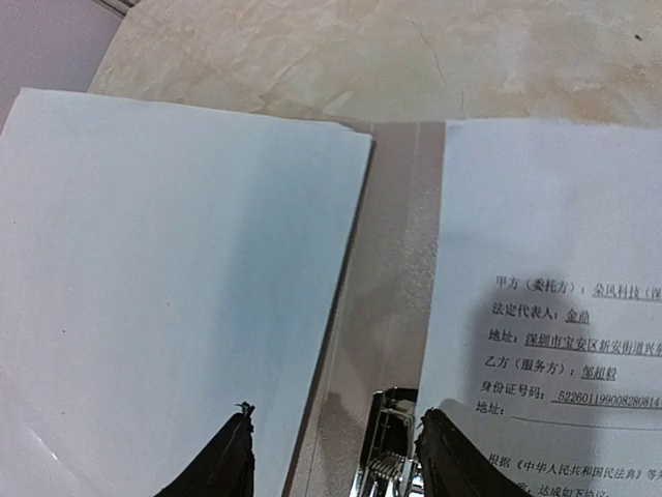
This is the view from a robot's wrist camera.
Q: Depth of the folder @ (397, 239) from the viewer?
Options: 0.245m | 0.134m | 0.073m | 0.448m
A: 0.134m
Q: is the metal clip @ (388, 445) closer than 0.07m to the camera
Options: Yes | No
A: No
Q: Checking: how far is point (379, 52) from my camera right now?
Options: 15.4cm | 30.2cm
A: 15.4cm
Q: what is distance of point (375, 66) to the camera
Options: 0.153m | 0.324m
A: 0.153m
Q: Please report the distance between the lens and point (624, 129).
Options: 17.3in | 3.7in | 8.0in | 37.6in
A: 3.7in
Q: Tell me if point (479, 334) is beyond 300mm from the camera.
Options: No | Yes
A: No
